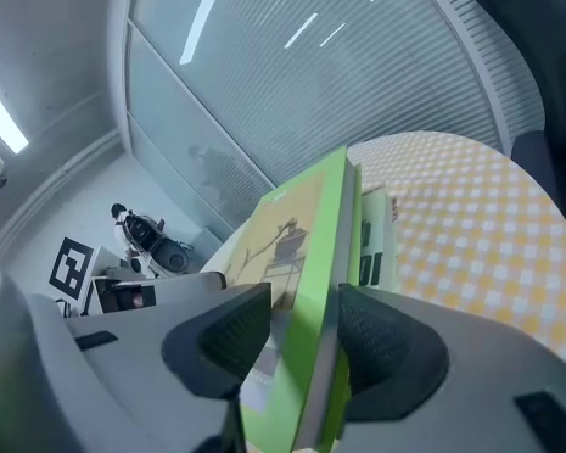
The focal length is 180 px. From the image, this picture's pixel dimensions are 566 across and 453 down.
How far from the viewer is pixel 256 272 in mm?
154

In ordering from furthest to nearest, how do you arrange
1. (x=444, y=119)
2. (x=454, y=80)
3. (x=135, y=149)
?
(x=135, y=149) > (x=444, y=119) > (x=454, y=80)

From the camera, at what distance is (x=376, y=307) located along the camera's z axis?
7.5 centimetres

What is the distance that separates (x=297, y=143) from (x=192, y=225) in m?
2.503

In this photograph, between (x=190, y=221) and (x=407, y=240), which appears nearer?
(x=407, y=240)

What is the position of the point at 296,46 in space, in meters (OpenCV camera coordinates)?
(0.031, -0.620, 0.461)

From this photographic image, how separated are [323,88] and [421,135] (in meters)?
0.437

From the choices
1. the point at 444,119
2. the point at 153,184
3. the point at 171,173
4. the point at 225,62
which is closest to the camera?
the point at 444,119

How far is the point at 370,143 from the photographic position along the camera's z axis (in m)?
0.451

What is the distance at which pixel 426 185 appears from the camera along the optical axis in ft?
0.628

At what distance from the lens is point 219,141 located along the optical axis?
106.6cm

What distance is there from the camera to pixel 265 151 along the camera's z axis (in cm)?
93.1

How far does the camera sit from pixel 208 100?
0.851m

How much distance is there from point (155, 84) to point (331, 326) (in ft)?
5.443

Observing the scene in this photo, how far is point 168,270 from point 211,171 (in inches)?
45.67

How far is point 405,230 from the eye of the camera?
0.582ft

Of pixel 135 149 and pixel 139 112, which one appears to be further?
pixel 135 149

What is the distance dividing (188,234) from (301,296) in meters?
3.014

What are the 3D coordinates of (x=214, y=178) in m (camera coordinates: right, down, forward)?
(-0.562, -0.378, 1.436)

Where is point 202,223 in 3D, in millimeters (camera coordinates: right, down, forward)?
(-1146, -23, 2570)

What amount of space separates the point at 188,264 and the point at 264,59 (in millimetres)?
1966

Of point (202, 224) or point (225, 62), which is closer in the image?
point (225, 62)

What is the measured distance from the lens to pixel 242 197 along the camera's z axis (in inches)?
56.45
